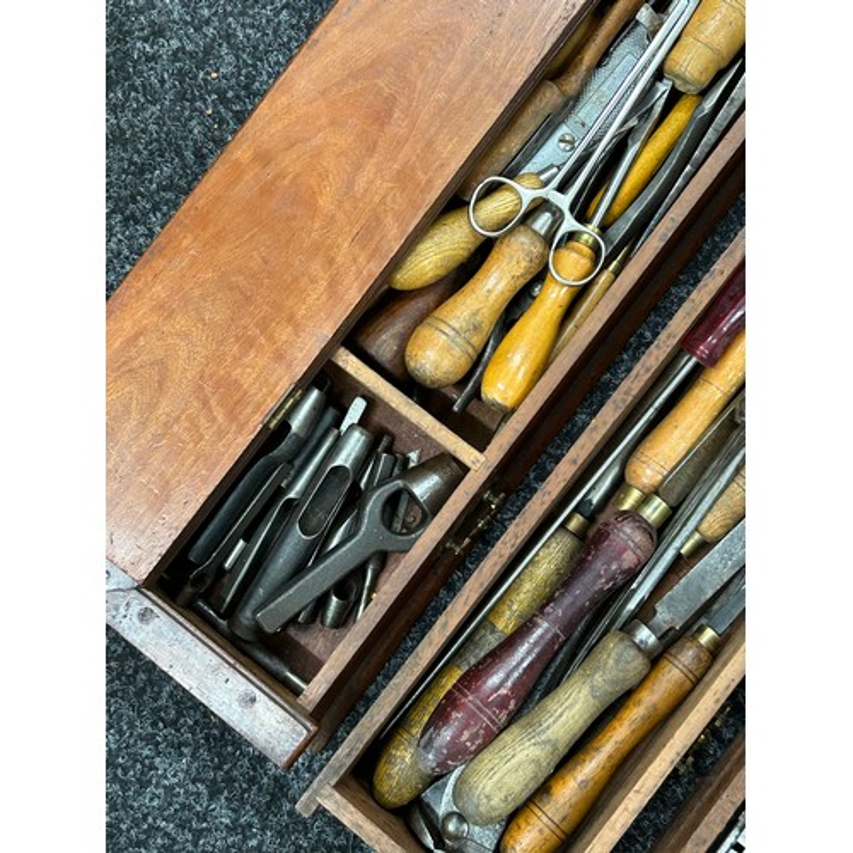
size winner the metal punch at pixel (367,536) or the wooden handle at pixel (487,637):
the wooden handle
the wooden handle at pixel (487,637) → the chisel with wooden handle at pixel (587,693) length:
3.0 inches
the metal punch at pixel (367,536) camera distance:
41.3 inches
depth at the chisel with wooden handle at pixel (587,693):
39.3 inches
